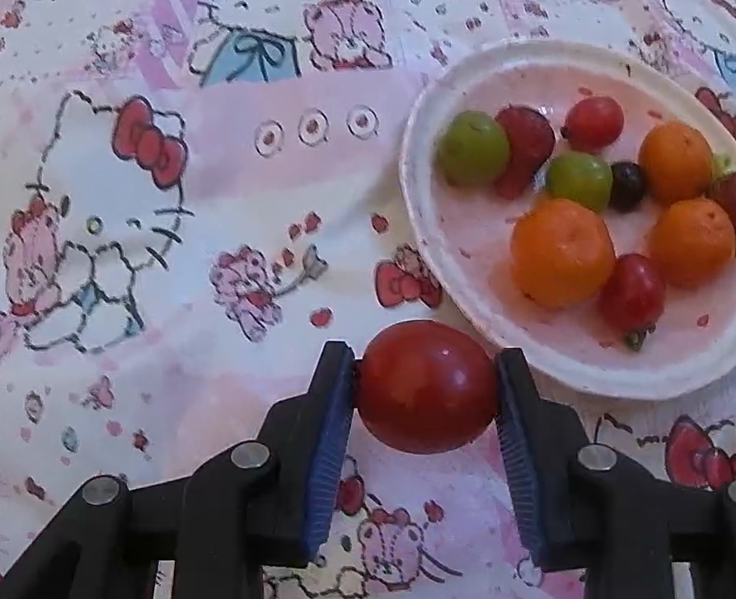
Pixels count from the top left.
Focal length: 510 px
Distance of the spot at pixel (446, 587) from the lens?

159 mm, roughly.

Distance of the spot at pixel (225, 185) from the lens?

222 mm, roughly.

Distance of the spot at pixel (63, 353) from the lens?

167 mm, roughly.

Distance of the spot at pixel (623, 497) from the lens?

67 mm, roughly.

